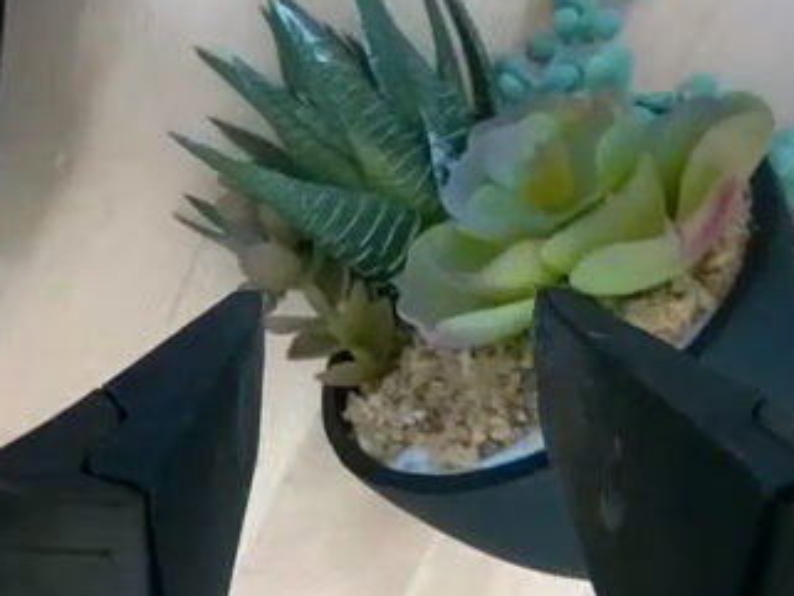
Operator: I want to know the distance between the gripper fingertips and the plant @ (498, 241). In mm, please. Spell it out.
Robot: Forty-one millimetres.
